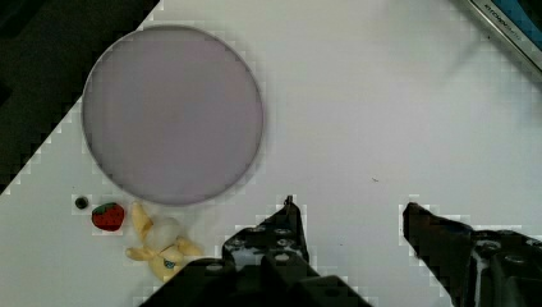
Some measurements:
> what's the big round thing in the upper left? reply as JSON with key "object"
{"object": "grey-lilac plate"}
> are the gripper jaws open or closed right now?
open
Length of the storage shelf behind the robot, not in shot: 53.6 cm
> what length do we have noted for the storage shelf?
53.6 cm
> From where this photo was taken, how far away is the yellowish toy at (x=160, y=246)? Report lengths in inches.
18.9
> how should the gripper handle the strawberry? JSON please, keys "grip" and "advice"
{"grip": "gentle", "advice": "close slowly around its sides with low force so it doesn't get squashed or roll off"}
